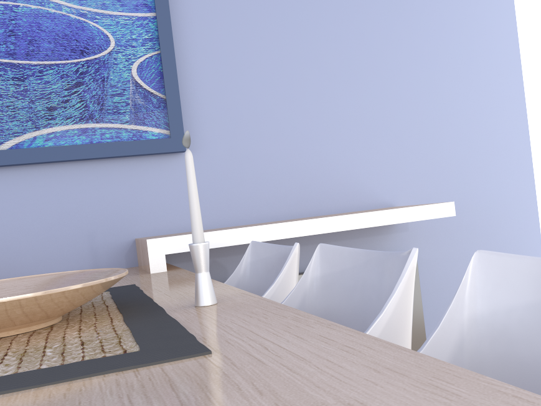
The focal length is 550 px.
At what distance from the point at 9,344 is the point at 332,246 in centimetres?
77

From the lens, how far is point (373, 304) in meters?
1.23

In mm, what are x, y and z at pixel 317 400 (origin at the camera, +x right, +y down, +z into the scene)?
(41, 172, 478)

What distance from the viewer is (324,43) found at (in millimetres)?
2722

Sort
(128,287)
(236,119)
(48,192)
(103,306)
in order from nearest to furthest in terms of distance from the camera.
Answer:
(103,306)
(128,287)
(48,192)
(236,119)

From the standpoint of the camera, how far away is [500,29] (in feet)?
10.1

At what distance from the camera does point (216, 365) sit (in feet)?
2.05

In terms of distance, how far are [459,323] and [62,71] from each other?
1.96m

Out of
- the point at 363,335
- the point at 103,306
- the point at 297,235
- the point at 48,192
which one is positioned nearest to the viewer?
the point at 363,335

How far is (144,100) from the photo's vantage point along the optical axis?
2355 millimetres

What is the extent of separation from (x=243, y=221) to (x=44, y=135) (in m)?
0.93

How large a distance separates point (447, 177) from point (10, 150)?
2.09 metres

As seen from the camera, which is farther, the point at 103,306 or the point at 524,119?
the point at 524,119

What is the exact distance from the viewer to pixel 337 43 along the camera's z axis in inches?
108

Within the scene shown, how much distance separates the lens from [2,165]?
7.09 feet

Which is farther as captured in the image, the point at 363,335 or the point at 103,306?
the point at 103,306

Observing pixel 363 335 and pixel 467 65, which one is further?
pixel 467 65

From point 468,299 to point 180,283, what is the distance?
0.88m

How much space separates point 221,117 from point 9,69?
902 mm

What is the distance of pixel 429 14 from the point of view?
2924 mm

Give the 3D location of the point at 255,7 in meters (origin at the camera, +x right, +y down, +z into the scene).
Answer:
(-0.07, -0.92, 2.61)

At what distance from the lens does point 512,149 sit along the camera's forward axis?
3.05m

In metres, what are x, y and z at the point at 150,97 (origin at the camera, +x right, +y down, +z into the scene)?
(-0.51, -0.45, 2.37)
